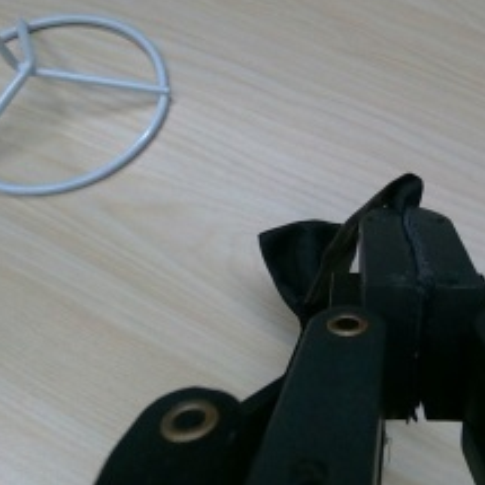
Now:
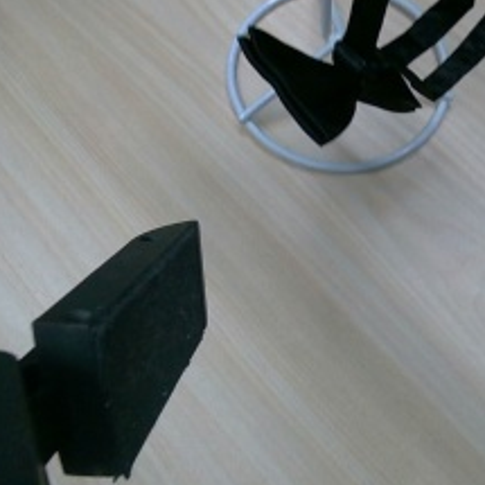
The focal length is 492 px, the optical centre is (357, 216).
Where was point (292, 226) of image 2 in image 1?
[29, 253]
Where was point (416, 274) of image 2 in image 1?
[165, 257]
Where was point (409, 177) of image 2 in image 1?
[143, 172]
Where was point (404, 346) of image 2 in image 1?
[165, 327]
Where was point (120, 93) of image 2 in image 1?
out of view
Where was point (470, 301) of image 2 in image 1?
[223, 264]
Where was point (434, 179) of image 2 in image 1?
[168, 167]
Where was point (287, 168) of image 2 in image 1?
[15, 201]
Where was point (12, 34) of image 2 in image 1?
out of view
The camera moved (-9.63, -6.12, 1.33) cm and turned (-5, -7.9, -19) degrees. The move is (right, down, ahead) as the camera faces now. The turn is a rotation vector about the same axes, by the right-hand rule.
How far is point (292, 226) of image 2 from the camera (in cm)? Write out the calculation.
In image 1: (29, 253)
Lens distortion: small
Corrected for the turn = (29, 253) rotated by (5, 7.9, 19) degrees = (129, 119)
Disparity in x = 129 - 292 = -163 px
Pixels from centre = 129 - 357 = -228 px
Depth = (focal length * move right - pixels from centre * move ahead) / disparity = (492 * (-9.63) - (-228) * 1.33) / (-163) = (-4737.96 - (-303.24)) / (-163) = -4434.72 / (-163) = 27.2 cm
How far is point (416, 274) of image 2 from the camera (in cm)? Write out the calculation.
In image 1: (165, 257)
Lens distortion: small
Corrected for the turn = (165, 257) rotated by (5, 7.9, 19) degrees = (242, 163)
Disparity in x = 242 - 416 = -174 px
Pixels from centre = 242 - 357 = -115 px
Depth = (focal length * move right - pixels from centre * move ahead) / disparity = (492 * (-9.63) - (-115) * 1.33) / (-174) = (-4737.96 - (-152.95)) / (-174) = -4585.01 / (-174) = 26.4 cm
